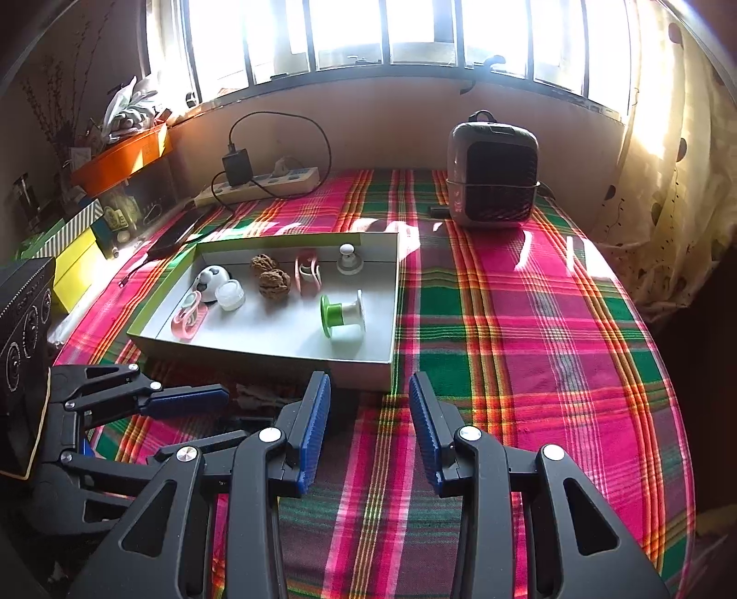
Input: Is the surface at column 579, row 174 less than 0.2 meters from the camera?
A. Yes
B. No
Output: B.
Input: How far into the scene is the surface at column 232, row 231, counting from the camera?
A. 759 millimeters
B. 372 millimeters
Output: B.
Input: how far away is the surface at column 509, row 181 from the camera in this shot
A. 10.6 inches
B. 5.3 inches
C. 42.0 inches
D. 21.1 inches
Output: A.
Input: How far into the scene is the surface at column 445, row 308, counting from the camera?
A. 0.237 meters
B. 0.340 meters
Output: A.
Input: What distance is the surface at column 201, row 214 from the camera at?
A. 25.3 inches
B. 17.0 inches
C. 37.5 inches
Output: B.
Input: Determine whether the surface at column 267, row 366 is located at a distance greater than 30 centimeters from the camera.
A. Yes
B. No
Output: B.
